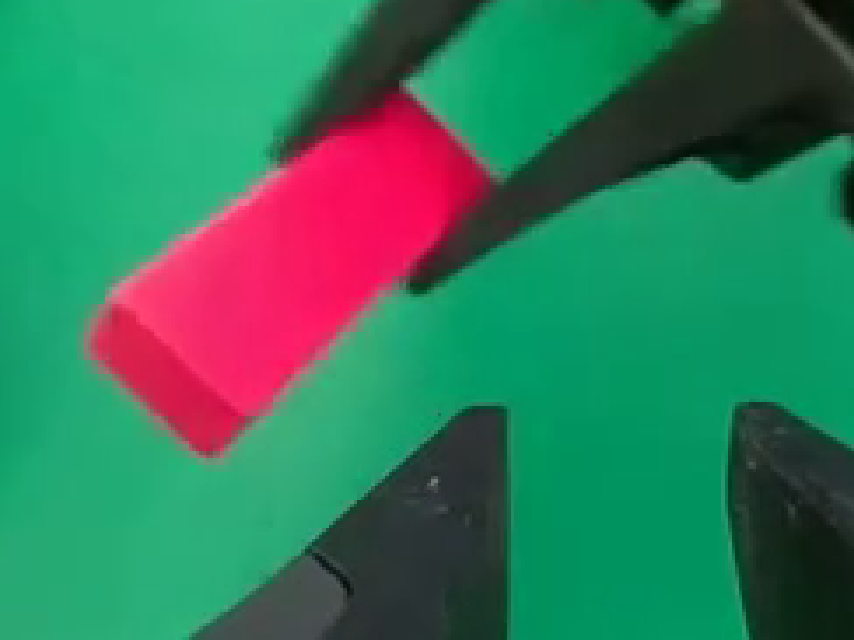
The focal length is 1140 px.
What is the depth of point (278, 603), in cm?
6.6
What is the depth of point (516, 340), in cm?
37.4
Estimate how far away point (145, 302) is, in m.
0.14
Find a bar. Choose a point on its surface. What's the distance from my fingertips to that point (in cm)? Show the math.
Where the fingertips would meet: at (611, 472), depth: about 11.0 cm
Bar: at (295, 271), depth: about 16.0 cm
Ahead = object depth - fingertip depth = 16.0 - 11.0 = 5.0 cm
Right of the fingertips: about -4.0 cm
Down from the fingertips: about -1.9 cm
Straight-line distance = sqrt(ahead^2 + right^2 + down^2) = sqrt(5.0^2 + (-4.0)^2 + (-1.9)^2) = 6.7 cm
